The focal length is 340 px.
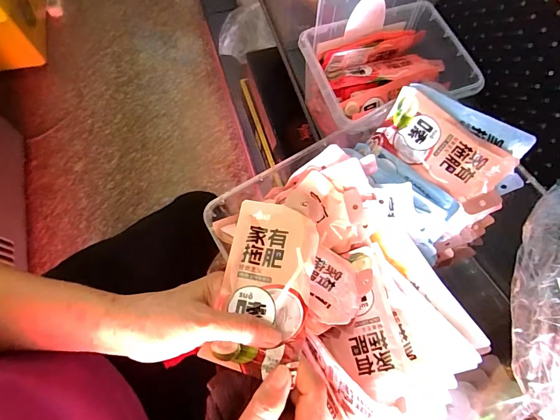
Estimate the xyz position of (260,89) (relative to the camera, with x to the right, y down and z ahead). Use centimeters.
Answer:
(-5.4, -32.5, 93.2)

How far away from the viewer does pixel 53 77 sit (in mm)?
1201

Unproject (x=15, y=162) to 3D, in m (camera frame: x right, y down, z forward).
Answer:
(-0.825, -0.147, 1.074)

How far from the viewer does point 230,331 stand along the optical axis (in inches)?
9.41

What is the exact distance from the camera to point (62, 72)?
1.211 m

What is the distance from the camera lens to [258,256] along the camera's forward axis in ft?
0.927

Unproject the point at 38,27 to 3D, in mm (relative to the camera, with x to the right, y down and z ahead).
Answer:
(-902, -680, 1286)

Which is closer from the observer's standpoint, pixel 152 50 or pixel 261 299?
pixel 261 299

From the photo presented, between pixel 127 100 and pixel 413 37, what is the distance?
987 mm

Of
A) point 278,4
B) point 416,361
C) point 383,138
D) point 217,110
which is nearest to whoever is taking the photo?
point 416,361

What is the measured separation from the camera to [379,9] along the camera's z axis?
1.487 ft

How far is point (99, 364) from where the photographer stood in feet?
1.040

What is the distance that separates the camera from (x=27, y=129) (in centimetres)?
110.4

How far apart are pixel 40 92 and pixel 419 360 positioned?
1.381 meters

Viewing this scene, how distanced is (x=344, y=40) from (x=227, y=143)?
70.0 cm

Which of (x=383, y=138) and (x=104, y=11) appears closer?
(x=383, y=138)

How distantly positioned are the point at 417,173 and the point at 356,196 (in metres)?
0.107

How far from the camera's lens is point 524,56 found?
0.507m

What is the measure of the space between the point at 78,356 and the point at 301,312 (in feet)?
0.681

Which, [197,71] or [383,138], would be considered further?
[197,71]

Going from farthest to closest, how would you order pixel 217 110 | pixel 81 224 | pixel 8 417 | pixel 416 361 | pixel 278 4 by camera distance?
pixel 217 110, pixel 81 224, pixel 278 4, pixel 416 361, pixel 8 417

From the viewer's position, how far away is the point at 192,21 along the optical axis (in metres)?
1.274

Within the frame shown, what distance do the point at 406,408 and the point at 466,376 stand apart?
0.386 feet
